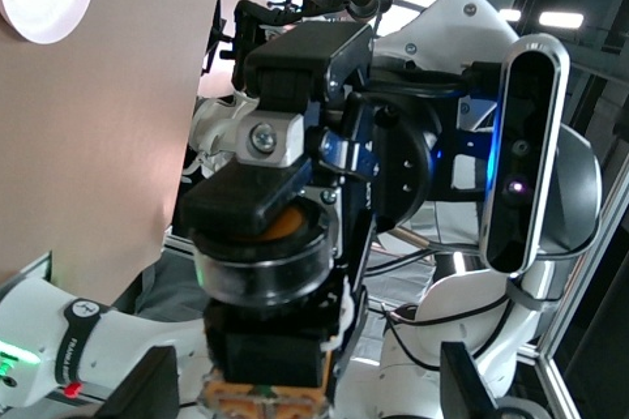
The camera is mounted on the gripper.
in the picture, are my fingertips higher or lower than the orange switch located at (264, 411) Higher.
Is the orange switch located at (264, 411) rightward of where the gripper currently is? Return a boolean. False
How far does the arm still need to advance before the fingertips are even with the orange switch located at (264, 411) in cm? 1.5 centimetres.
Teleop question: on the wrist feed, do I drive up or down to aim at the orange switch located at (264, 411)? Down.
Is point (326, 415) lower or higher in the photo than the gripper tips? Lower.
